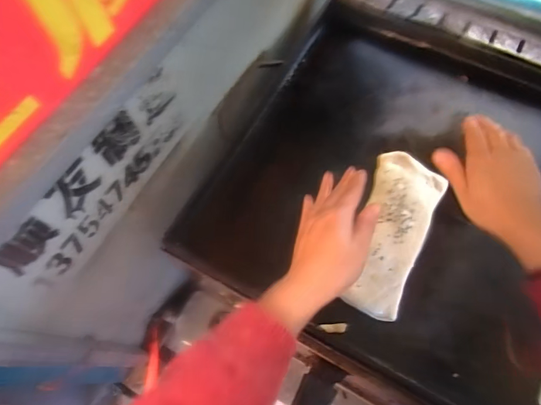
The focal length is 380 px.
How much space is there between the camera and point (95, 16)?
28.4 cm

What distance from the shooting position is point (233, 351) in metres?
0.292

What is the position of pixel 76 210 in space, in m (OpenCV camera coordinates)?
(-0.193, 0.008, 0.375)

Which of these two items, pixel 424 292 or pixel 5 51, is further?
pixel 424 292

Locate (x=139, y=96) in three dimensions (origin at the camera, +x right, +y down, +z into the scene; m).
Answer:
(-0.130, -0.105, 0.376)

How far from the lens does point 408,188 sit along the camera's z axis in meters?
0.518

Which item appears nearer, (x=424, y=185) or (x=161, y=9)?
(x=161, y=9)

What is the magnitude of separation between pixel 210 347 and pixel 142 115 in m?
0.244

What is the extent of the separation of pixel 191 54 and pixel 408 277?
0.367 metres

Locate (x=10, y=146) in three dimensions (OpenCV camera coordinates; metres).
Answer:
(-0.188, -0.040, 0.271)

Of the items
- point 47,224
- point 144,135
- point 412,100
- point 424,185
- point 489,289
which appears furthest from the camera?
point 412,100

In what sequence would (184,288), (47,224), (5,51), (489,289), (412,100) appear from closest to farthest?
(5,51)
(47,224)
(489,289)
(412,100)
(184,288)

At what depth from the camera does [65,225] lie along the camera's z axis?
0.370 meters

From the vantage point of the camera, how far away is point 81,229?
0.396 m

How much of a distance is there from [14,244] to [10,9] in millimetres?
188

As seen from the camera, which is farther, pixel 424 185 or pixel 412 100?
pixel 412 100

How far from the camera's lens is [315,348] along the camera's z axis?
0.445 meters

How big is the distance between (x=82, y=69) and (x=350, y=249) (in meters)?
0.270

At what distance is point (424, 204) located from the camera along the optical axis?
0.511 metres

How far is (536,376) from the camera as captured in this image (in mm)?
422

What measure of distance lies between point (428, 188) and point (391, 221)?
78mm

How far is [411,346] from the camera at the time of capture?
0.454 m

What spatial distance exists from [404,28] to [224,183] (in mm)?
388
